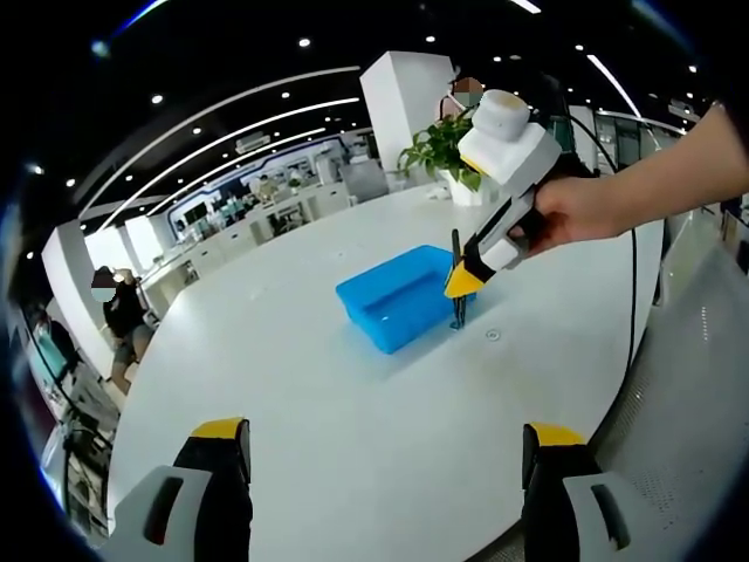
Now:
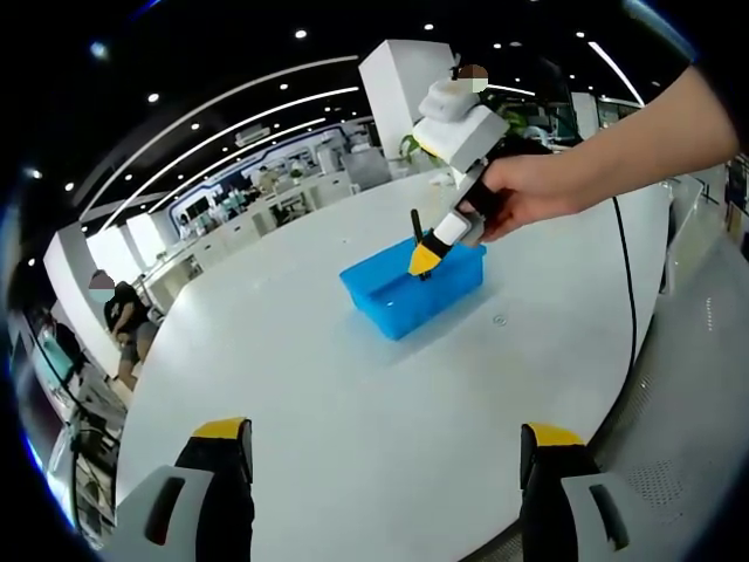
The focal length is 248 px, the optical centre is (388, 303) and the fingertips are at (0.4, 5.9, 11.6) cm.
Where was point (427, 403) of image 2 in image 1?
[421, 414]
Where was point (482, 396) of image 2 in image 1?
[476, 408]
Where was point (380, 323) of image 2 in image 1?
[375, 337]
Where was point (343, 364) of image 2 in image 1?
[338, 376]
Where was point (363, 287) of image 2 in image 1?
[358, 301]
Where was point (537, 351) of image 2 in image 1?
[531, 365]
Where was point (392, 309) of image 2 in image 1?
[387, 323]
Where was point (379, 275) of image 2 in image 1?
[375, 290]
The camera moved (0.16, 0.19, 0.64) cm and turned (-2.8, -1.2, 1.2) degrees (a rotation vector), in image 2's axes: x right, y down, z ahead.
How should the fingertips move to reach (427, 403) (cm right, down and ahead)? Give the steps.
Match in image 1: (421, 414)
Lens distortion: small
Corrected for the turn = (421, 414) rotated by (2.8, 1.2, -1.2) degrees = (428, 399)
Parallax in y = 399 - 403 = -4 px, too small to triangulate
Depth by eye ≈ 21.5 cm
Right of the camera ≈ 3.6 cm
Down from the camera ≈ 9.2 cm
From the fingertips = (right, down, depth) - fingertips = (3.6, 9.2, 21.5) - (0.4, 5.9, 11.6) = (3.2, 3.3, 9.9) cm
Would closing now pinch that exact spot? no
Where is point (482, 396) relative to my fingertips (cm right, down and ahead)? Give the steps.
Match in image 1: (476, 408)
Lens distortion: too large to triangulate
Depth by eye ≈ 20.4 cm
Right of the camera ≈ 8.6 cm
Down from the camera ≈ 8.5 cm
From the fingertips = (right, down, depth) - fingertips = (8.6, 8.5, 20.4) - (0.4, 5.9, 11.6) = (8.2, 2.6, 8.8) cm
Would closing now pinch that exact spot? no
